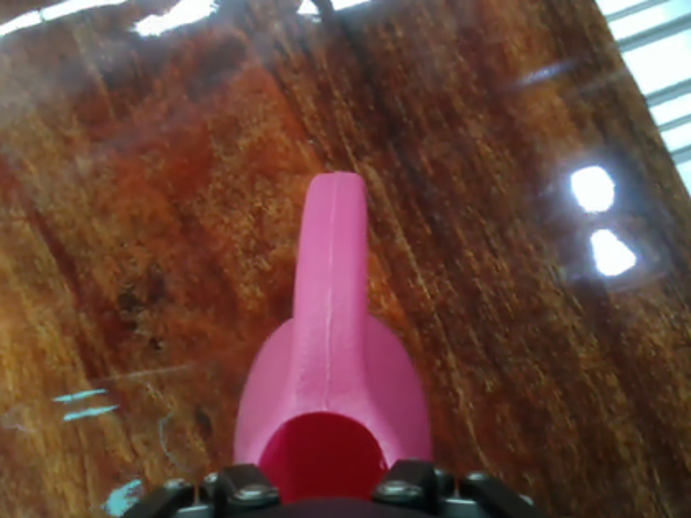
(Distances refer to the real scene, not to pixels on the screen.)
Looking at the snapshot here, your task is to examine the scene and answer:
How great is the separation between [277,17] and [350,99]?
74mm

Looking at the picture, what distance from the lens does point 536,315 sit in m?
0.461

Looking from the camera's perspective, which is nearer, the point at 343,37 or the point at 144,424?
the point at 144,424

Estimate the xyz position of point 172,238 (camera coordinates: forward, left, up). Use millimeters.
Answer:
(475, 111, 13)

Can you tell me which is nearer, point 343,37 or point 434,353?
point 434,353

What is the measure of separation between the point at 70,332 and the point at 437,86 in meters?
0.282

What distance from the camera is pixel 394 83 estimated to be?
485 mm

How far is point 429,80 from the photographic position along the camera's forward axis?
0.484 m

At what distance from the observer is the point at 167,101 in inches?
19.22

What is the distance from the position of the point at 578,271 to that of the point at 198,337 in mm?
240

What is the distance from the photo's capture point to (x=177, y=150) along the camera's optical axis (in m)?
0.483

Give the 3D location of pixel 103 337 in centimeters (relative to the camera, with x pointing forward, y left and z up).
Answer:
(46.8, 15.2, -4.9)

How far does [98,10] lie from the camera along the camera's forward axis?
1.637ft

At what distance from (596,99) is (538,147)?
48 mm

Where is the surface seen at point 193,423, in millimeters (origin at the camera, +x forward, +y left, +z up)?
(459, 94, -101)

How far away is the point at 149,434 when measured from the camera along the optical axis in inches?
18.06

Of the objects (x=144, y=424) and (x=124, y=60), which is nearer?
(x=144, y=424)

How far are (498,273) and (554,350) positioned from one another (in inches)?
2.28

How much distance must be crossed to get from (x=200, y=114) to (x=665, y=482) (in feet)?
1.200

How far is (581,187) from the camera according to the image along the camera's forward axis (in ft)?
1.547

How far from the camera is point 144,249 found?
0.475 m
